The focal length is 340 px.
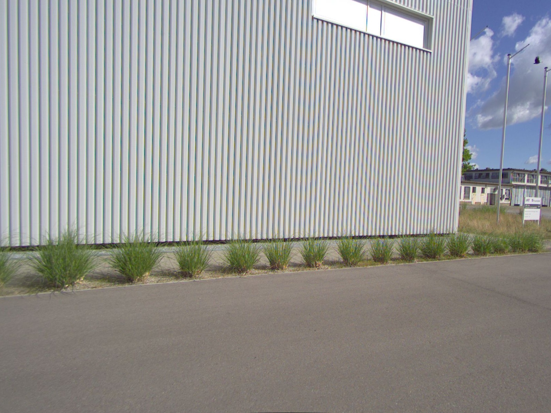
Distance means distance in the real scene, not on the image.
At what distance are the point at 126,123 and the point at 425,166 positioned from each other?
8549 mm

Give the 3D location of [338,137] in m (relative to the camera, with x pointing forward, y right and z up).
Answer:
(9.18, 1.72, 1.81)

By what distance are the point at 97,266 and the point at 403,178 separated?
8.48 metres

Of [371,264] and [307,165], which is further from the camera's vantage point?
[307,165]

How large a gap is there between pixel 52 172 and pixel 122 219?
1.47m

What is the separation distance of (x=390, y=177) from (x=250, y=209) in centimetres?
448

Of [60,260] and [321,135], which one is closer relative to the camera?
[60,260]

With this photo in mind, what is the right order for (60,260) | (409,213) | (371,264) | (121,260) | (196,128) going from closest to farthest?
(60,260) < (121,260) < (371,264) < (196,128) < (409,213)

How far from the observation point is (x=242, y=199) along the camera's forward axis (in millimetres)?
8142

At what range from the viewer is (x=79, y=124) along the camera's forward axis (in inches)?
265

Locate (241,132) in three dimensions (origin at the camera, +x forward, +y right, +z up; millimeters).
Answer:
(8004, -783, 1668)

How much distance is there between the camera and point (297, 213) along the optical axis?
347 inches

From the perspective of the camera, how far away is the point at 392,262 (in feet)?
22.2

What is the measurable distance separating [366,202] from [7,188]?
8.18 m

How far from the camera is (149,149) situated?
7.32 m

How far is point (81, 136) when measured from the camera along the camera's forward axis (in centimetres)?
674

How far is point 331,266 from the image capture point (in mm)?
6208

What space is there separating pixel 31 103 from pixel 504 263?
9.77 m

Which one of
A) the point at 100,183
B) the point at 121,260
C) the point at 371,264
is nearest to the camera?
the point at 121,260

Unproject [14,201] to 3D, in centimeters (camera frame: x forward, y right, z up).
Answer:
(642, -473, 9)

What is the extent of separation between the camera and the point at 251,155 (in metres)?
8.16

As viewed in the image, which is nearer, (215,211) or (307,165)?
(215,211)

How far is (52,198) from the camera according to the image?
6.61 m
